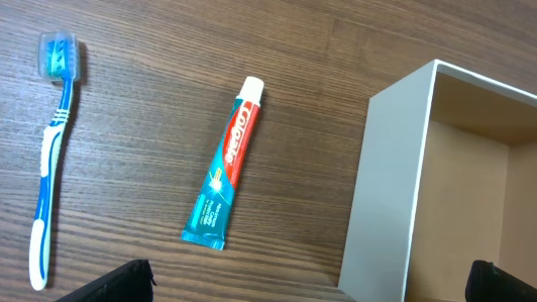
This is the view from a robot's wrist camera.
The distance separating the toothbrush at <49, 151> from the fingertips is 9 inches.
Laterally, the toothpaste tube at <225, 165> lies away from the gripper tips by 3 inches to the left.
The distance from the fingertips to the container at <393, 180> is 6 inches.
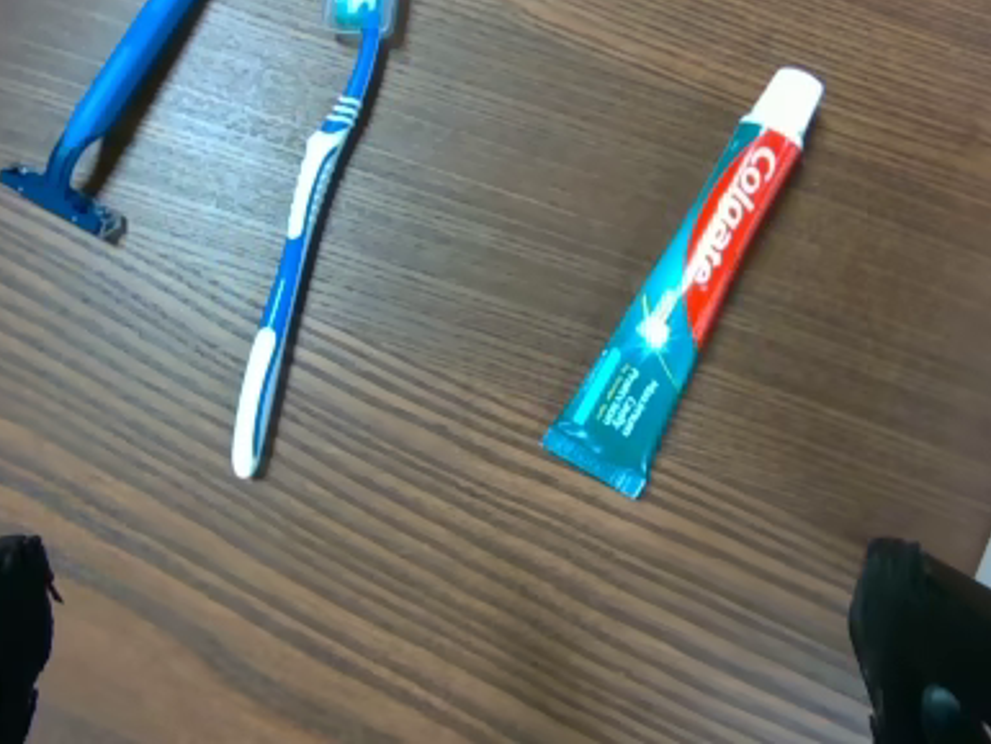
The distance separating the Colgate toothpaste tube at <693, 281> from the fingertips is 7 inches.
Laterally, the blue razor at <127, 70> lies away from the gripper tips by 4 inches to the left.
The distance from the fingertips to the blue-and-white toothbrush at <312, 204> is 8 inches.
